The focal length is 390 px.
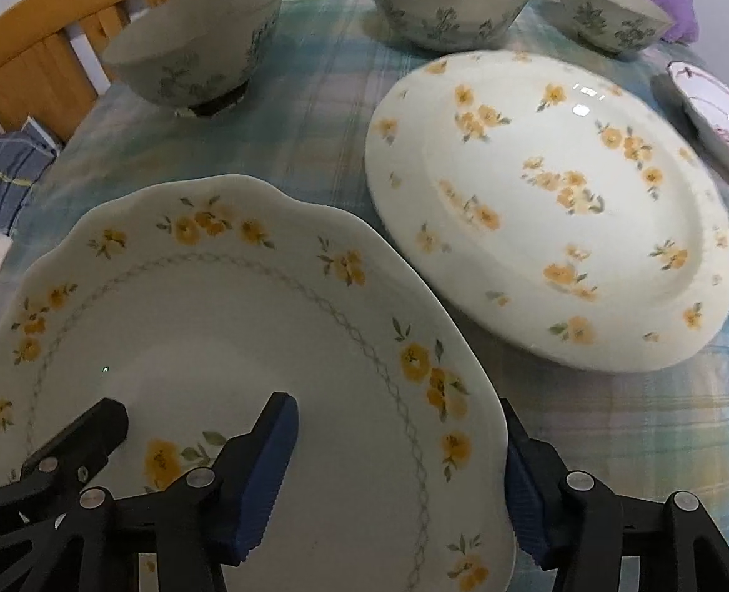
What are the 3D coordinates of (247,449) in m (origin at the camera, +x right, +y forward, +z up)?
(-0.028, 0.084, -0.036)

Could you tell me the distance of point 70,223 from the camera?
197 millimetres

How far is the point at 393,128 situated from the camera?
6.61 inches

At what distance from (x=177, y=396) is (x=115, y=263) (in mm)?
56

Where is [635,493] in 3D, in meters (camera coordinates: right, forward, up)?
(0.117, 0.121, -0.086)

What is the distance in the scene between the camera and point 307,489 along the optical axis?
114mm

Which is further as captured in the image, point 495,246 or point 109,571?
point 495,246

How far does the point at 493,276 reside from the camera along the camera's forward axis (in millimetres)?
132

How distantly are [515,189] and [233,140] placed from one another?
0.167 meters

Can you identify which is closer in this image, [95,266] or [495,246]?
[95,266]

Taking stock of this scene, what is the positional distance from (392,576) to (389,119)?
0.612 feet

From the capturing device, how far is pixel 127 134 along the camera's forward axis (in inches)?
9.07

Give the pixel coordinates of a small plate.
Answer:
[728,126]

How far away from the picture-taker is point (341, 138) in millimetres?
210

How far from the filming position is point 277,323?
0.125 metres

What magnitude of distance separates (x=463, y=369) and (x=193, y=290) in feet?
0.315

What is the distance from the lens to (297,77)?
0.792 feet

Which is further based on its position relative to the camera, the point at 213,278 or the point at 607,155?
the point at 607,155
